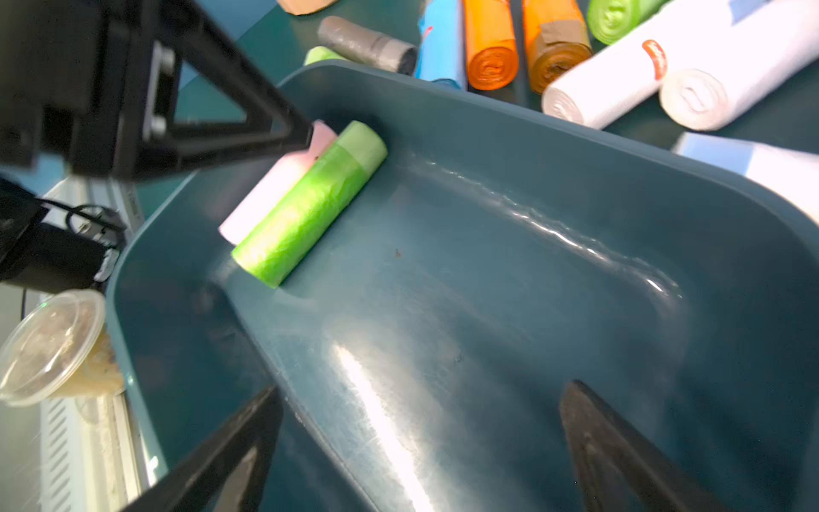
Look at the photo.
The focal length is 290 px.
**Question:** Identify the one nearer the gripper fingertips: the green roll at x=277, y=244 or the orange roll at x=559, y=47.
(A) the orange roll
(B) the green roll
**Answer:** (B)

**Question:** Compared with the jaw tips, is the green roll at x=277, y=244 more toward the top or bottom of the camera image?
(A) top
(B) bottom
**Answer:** (A)

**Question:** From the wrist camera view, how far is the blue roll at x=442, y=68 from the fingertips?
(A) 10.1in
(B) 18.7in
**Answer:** (A)

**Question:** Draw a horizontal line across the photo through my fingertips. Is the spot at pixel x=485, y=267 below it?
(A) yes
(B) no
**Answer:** (B)

